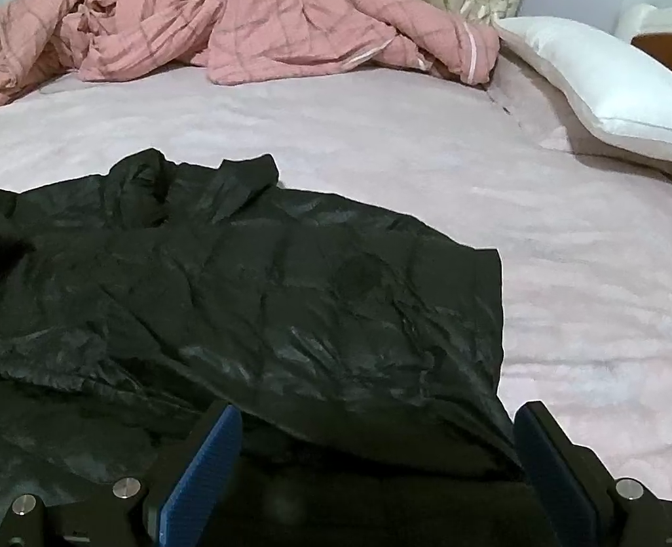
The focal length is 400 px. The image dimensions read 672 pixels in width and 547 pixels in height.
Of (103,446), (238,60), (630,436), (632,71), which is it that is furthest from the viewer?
(238,60)

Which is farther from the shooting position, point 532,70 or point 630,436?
point 532,70

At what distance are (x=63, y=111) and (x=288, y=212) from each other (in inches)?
25.31

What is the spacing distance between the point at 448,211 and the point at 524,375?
0.214 meters

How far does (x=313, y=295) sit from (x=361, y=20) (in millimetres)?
867

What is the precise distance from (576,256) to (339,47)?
0.742 meters

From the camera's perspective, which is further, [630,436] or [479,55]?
[479,55]

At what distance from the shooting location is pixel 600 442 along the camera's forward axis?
201mm

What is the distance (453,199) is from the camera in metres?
0.434

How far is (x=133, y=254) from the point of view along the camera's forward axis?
29.4cm

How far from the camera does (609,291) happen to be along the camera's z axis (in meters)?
0.330

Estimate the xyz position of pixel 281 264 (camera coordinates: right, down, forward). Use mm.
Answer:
(-40, -7, 291)

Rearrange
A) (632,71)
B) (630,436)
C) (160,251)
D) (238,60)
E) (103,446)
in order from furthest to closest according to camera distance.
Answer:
(238,60)
(632,71)
(160,251)
(630,436)
(103,446)

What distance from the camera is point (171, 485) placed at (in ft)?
0.238

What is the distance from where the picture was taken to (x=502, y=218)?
16.24 inches

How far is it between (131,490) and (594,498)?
9.5cm

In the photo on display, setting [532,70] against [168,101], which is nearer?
[168,101]

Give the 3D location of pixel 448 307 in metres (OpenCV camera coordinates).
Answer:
(0.072, 0.022, 0.252)

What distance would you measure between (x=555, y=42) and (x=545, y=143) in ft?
0.862

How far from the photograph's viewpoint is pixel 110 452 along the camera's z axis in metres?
0.160

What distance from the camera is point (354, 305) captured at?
0.257 m

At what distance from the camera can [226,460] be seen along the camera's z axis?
0.099 m

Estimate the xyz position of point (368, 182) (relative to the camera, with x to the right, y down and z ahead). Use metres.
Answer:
(0.035, -0.102, 0.444)
